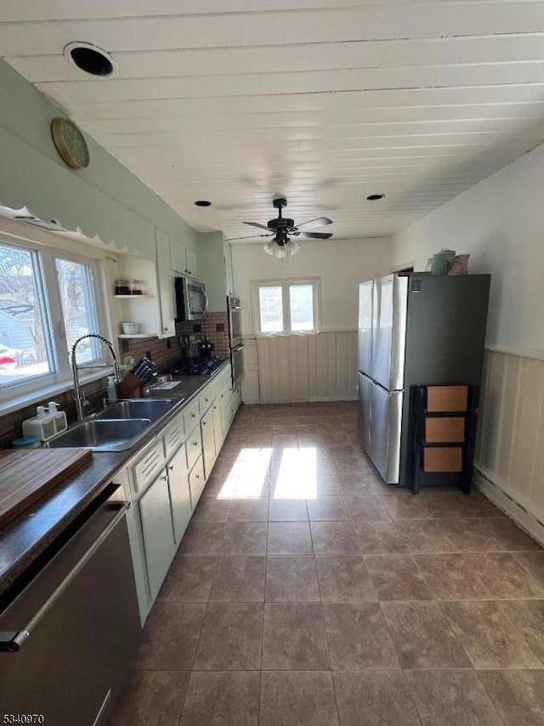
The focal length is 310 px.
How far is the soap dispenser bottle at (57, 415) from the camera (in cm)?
154.6
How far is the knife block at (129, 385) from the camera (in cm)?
216.8
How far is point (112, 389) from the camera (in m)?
2.08
